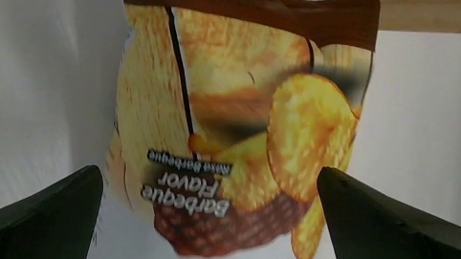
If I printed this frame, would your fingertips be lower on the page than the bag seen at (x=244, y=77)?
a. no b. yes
b

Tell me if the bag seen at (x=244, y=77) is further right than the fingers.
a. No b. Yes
b

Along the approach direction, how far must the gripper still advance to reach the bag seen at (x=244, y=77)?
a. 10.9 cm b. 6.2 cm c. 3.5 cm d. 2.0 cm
c

